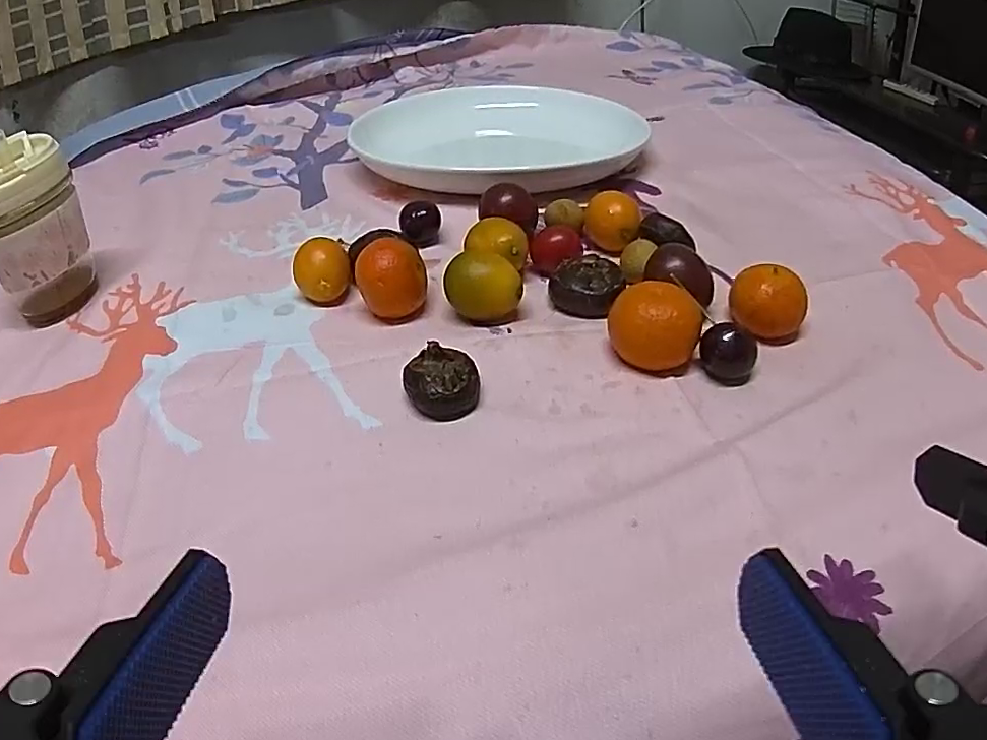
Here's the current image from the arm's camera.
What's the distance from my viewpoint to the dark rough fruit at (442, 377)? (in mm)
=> 271 millimeters
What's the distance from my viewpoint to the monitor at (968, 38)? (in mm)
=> 1027 millimeters
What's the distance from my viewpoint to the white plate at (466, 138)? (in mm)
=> 543 millimeters
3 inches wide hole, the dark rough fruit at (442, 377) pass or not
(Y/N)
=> Y
